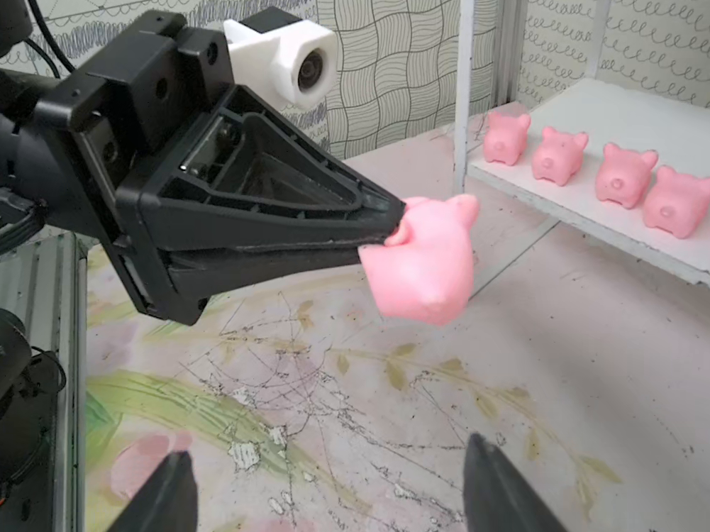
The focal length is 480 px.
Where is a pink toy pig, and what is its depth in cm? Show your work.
Pixel: (419, 272)
Endpoints: (411, 318), (421, 197)
Size in pixels = √((421 − 411)² + (318 − 197)²) = 121 px
Physical size ≈ 3.8 cm
Depth = focal length × physical size / size in pixels = 480 × 3.8 / 121 = 15.1 cm
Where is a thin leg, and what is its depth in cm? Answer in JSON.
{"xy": [462, 156], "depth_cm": 38.5}
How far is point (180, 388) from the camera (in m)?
0.447
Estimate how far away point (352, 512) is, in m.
0.349
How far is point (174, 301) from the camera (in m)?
0.178
